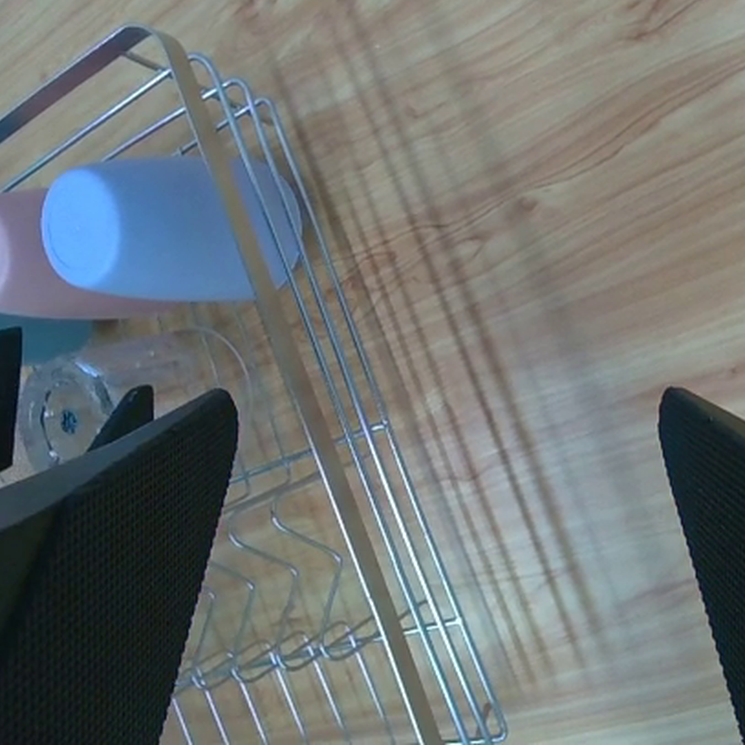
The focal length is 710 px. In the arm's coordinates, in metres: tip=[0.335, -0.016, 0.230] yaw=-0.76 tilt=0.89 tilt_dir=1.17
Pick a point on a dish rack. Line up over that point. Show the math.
Dish rack: pixel (334, 636)
Where the gripper would land: (629, 322)
Error right in the image: about -0.173 m
Error up in the image: about -0.195 m
Image right, in the arm's axes = (cos(yaw), sin(yaw)) = (cos(-0.76), sin(-0.76)) = (0.725, -0.689)
Image up, in the arm's axes = (-sin(yaw), cos(yaw)) = (0.689, 0.725)
Move = error right * image right + error up * image up = -0.173 * (0.725, -0.689) + (-0.195) * (0.689, 0.725) = (-0.260, -0.022) m
Target = tip + move = (0.335, -0.016) + (-0.260, -0.022) = (0.075, -0.038) m
Length of the move = sqrt((-0.260)^2 + (-0.022)^2) = 0.261 m
Lined up before moving (within 0.02 m)? 0.261 >= 0.02, so no
